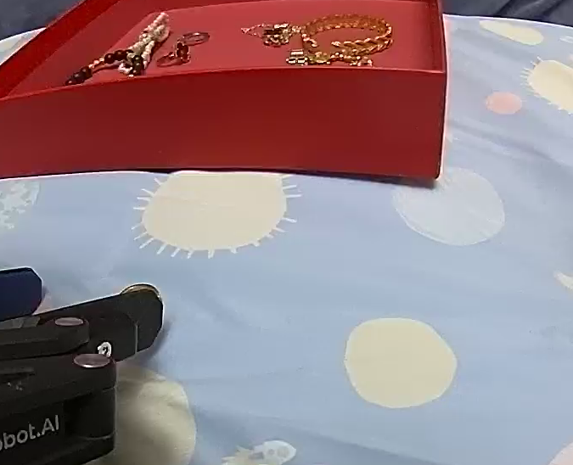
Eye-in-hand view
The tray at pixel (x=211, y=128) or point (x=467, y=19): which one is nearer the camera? tray at pixel (x=211, y=128)
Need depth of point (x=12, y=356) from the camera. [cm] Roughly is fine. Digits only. 9
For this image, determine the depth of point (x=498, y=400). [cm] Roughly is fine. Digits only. 14
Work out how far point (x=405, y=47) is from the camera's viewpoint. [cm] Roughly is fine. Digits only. 31
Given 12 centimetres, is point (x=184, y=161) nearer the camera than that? Nope
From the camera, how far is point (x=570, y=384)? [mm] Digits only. 141
